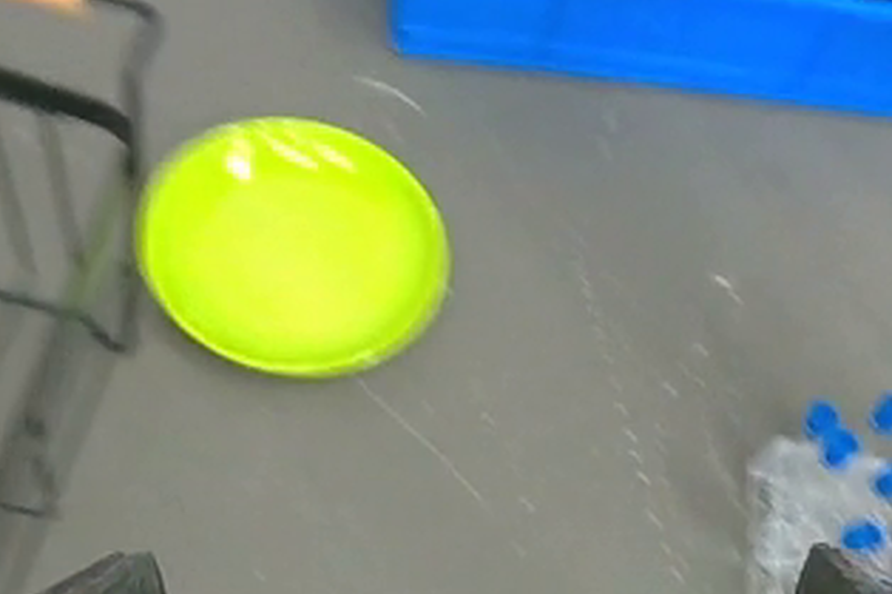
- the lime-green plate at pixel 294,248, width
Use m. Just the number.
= 0.153
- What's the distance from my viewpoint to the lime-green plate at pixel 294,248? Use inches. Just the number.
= 22.5
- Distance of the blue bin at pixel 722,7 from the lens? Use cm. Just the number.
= 61.7
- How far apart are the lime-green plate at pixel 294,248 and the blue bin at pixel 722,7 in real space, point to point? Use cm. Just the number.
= 27.6
